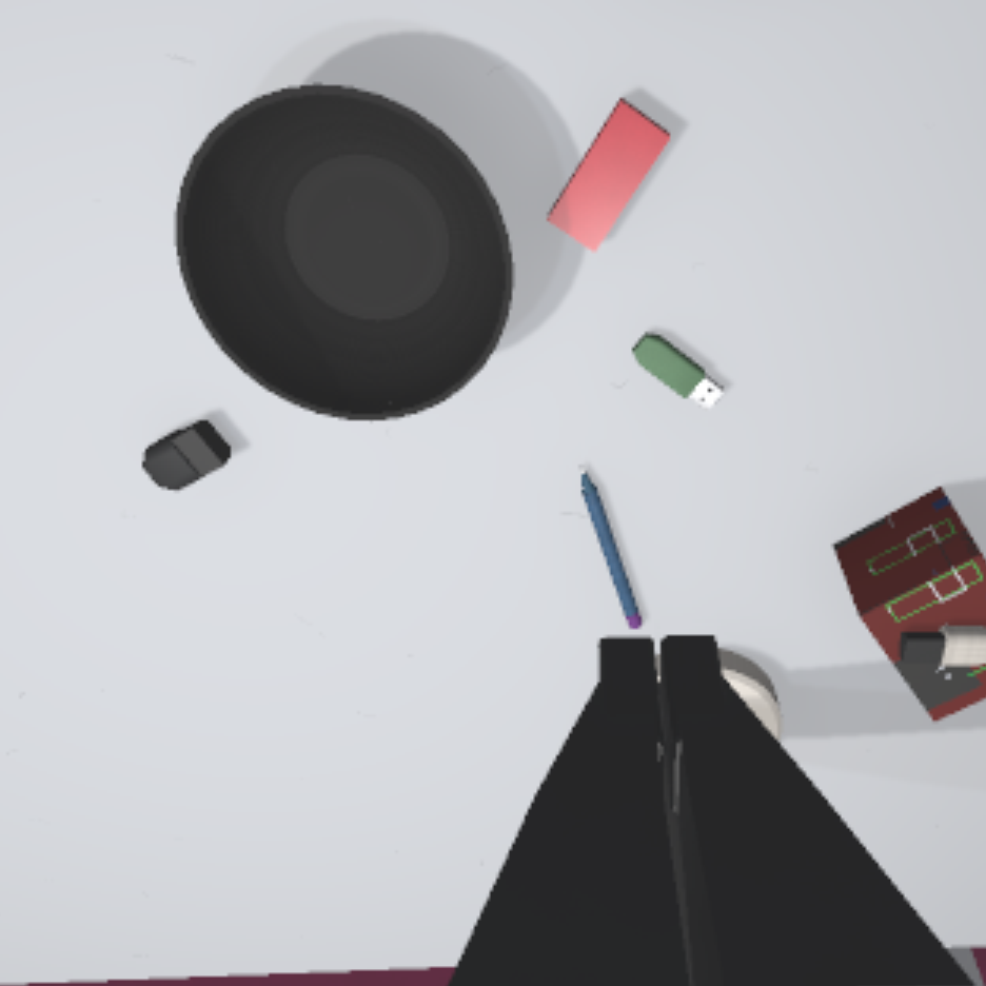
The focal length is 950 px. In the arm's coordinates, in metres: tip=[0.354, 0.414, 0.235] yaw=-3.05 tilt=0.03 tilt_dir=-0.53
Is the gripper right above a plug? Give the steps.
Plug: pixel (677, 371)
Spot straight below the gripper: (627, 237)
Error right in the image ≈ 0.022 m
Error up in the image ≈ -0.056 m
Image right, in the arm's axes = (cos(yaw), sin(yaw)) = (cos(-3.05), sin(-3.05)) = (-0.996, -0.091)
Image up, in the arm's axes = (-sin(yaw), cos(yaw)) = (0.091, -0.996)
Move = error right · image right + error up · image up = 0.022 · (-0.996, -0.091) + (-0.056) · (0.091, -0.996) = (-0.027, 0.054) m
Target = tip + move = (0.354, 0.414) + (-0.027, 0.054) = (0.327, 0.468) m
Distance to move = √((-0.027)² + 0.054²) = 0.060 m
Lined up (within 0.02 m)? 0.060 ≥ 0.02, so no
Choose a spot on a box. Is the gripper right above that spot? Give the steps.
Box: pixel (933, 592)
Spot straight below the gripper: (627, 237)
Error right in the image ≈ 0.131 m
Error up in the image ≈ -0.140 m
Image right, in the arm's axes = (cos(yaw), sin(yaw)) = (cos(-3.05), sin(-3.05)) = (-0.996, -0.091)
Image up, in the arm's axes = (-sin(yaw), cos(yaw)) = (0.091, -0.996)
Move = error right · image right + error up · image up = 0.131 · (-0.996, -0.091) + (-0.140) · (0.091, -0.996) = (-0.143, 0.128) m
Target = tip + move = (0.354, 0.414) + (-0.143, 0.128) = (0.211, 0.542) m
Distance to move = √((-0.143)² + 0.128²) = 0.192 m
Lined up (within 0.02 m)? 0.192 ≥ 0.02, so no
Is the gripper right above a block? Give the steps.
Block: pixel (608, 175)
Spot straight below the gripper: (627, 237)
Error right in the image ≈ -0.007 m
Error up in the image ≈ 0.027 m
Image right, in the arm's axes = (cos(yaw), sin(yaw)) = (cos(-3.05), sin(-3.05)) = (-0.996, -0.091)
Image up, in the arm's axes = (-sin(yaw), cos(yaw)) = (0.091, -0.996)
Move = error right · image right + error up · image up = -0.007 · (-0.996, -0.091) + 0.027 · (0.091, -0.996) = (0.009, -0.026) m
Target = tip + move = (0.354, 0.414) + (0.009, -0.026) = (0.363, 0.388) m
Distance to move = √(0.009² + (-0.026)²) = 0.028 m
Lined up (within 0.02 m)? 0.028 ≥ 0.02, so no
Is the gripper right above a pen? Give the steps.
Pen: pixel (611, 551)
Spot straight below the gripper: (627, 237)
Error right in the image ≈ -0.009 m
Error up in the image ≈ -0.150 m
Image right, in the arm's axes = (cos(yaw), sin(yaw)) = (cos(-3.05), sin(-3.05)) = (-0.996, -0.091)
Image up, in the arm's axes = (-sin(yaw), cos(yaw)) = (0.091, -0.996)
Move = error right · image right + error up · image up = -0.009 · (-0.996, -0.091) + (-0.150) · (0.091, -0.996) = (-0.005, 0.150) m
Target = tip + move = (0.354, 0.414) + (-0.005, 0.150) = (0.349, 0.564) m
Distance to move = √((-0.005)² + 0.150²) = 0.150 m
Lined up (within 0.02 m)? 0.150 ≥ 0.02, so no
